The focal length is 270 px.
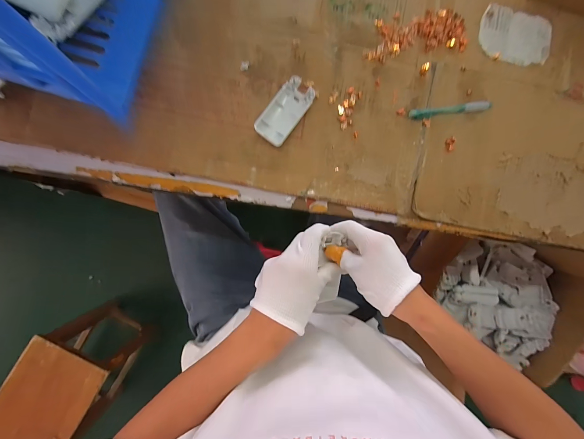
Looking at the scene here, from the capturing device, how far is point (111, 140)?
0.36 m

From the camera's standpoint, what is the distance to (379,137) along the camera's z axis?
396 mm

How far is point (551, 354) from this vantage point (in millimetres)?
593

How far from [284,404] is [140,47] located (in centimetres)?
45.9

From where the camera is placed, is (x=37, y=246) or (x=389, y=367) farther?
(x=37, y=246)

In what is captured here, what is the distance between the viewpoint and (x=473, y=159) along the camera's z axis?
0.41 meters

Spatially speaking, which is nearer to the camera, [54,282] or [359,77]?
[359,77]

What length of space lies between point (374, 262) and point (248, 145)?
0.779 feet

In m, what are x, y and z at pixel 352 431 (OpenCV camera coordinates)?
(0.050, 0.173, 0.216)

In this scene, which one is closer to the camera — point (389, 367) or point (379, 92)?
point (389, 367)

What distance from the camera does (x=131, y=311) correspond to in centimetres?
101.6

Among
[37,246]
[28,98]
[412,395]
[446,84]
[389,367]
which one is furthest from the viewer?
[37,246]

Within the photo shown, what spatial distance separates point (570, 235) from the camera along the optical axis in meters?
0.41

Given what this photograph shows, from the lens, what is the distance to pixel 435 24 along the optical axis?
0.40 metres

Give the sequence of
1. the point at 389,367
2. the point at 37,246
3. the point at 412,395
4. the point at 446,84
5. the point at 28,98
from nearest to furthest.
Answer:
the point at 412,395 < the point at 389,367 < the point at 28,98 < the point at 446,84 < the point at 37,246

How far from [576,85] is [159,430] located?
2.401 feet

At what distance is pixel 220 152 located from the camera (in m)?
0.38

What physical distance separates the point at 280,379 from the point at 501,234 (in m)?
0.39

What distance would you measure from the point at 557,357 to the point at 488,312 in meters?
0.17

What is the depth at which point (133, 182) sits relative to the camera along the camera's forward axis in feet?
1.23

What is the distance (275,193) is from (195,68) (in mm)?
211

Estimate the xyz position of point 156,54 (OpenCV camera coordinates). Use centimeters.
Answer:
(-18.5, -22.5, 36.2)

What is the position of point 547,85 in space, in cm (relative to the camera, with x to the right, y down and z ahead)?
(39.5, -20.7, 41.1)
